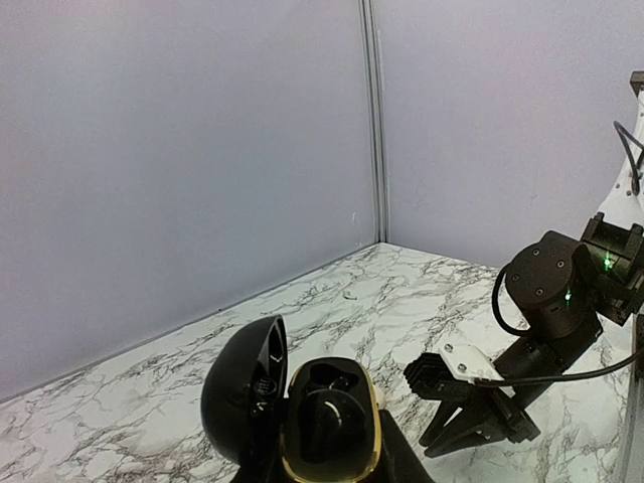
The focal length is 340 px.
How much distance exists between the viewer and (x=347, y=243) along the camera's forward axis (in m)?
0.950

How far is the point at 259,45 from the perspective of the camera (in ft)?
2.094

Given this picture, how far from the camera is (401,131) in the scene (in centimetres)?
89.6

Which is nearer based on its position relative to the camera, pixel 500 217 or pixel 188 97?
pixel 188 97

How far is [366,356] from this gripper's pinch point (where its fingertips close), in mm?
425

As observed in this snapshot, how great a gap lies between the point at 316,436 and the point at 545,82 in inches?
31.68

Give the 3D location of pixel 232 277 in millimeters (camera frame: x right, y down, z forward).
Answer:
(-206, 63, 714)

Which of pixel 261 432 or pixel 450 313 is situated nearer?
pixel 261 432

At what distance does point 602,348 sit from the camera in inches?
16.01

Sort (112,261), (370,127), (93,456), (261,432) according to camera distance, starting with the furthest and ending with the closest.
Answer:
(370,127) → (112,261) → (93,456) → (261,432)

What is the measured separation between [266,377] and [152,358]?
1.793 feet

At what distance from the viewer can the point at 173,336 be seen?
587 millimetres

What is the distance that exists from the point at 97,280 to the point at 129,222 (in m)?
0.120

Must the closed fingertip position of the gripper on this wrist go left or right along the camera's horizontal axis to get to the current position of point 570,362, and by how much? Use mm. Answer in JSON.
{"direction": "right", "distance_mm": 197}

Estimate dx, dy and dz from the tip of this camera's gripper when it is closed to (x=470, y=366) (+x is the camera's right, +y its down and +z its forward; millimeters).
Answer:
(106, 36, 136)

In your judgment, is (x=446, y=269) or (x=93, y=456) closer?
(x=93, y=456)

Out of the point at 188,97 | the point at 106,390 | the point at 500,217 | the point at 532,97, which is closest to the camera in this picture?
the point at 106,390

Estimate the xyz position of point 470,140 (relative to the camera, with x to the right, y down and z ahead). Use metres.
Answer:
(0.351, -0.265, 0.759)

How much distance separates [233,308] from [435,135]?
0.652 metres

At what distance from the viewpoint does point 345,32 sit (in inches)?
31.44

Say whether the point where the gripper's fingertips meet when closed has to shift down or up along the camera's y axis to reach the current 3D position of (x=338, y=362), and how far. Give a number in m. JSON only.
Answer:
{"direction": "up", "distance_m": 0.018}

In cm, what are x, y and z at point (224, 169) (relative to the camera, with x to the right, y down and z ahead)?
(-20.9, -15.9, 65.4)

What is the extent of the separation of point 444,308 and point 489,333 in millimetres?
113

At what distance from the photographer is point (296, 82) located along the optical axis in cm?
72.8

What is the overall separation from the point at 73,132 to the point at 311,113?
0.530 m

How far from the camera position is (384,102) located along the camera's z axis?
35.65 inches

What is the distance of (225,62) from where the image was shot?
0.598 metres
